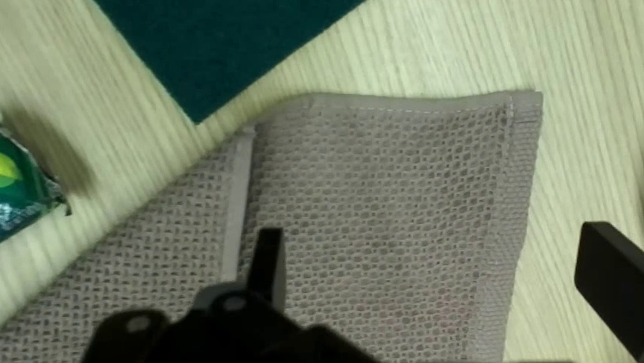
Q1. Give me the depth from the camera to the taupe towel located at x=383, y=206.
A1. approx. 26.8 centimetres

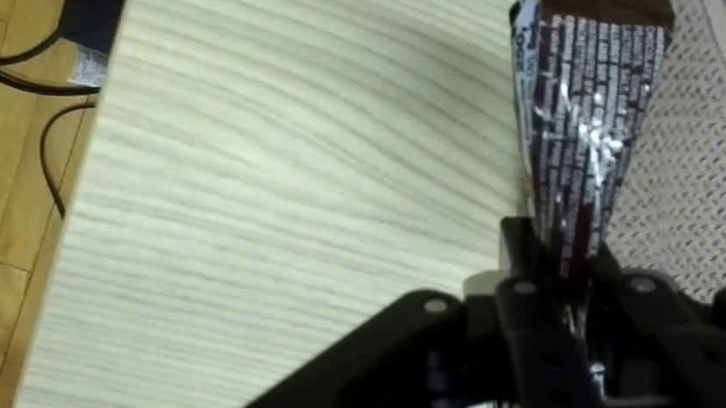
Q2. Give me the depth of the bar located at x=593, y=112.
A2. approx. 12.1 centimetres

